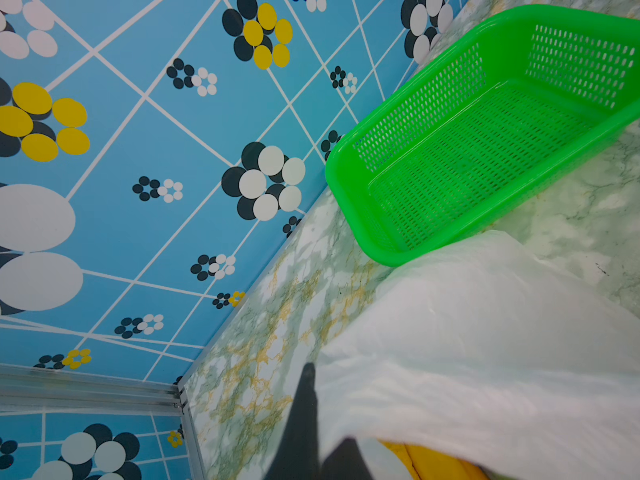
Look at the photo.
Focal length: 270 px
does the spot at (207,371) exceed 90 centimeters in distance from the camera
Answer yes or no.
no
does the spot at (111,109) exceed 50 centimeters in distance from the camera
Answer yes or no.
no
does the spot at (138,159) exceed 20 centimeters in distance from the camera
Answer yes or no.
yes
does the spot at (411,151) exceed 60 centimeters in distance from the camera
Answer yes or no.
no
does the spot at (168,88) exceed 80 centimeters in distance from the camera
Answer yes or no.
no
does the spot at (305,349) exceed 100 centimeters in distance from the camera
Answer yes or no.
no
